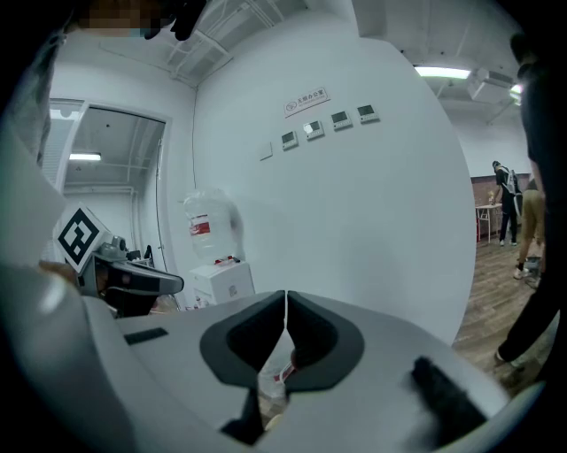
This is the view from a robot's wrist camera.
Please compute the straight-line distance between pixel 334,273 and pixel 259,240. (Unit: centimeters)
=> 46.3
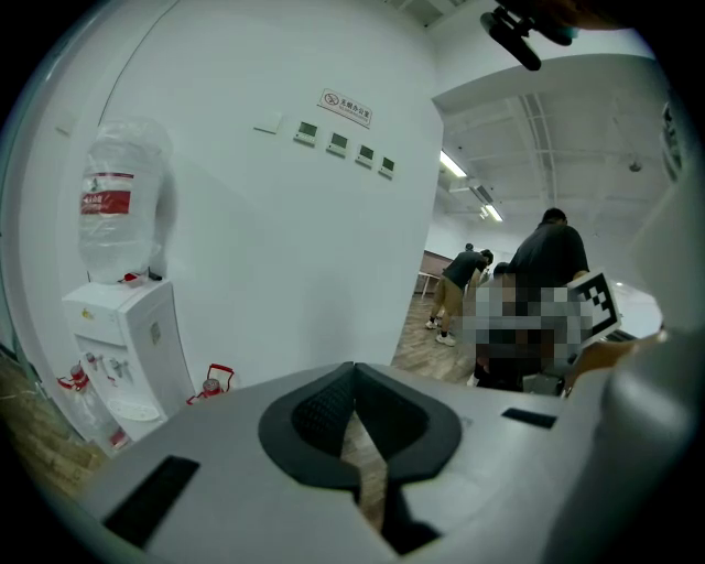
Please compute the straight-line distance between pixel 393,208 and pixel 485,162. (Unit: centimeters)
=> 468.7
